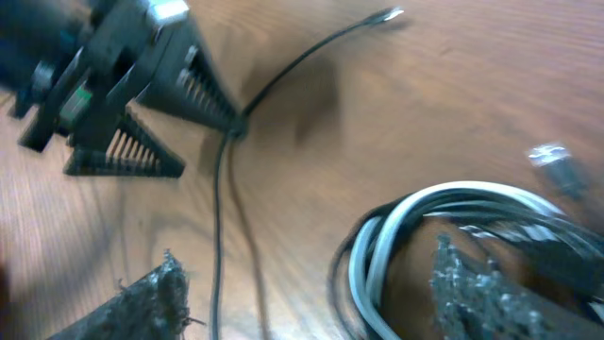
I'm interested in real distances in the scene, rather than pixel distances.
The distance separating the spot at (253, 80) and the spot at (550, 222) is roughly 276 millimetres.
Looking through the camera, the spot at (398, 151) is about 215 millimetres away.
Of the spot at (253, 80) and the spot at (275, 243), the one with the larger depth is the spot at (253, 80).
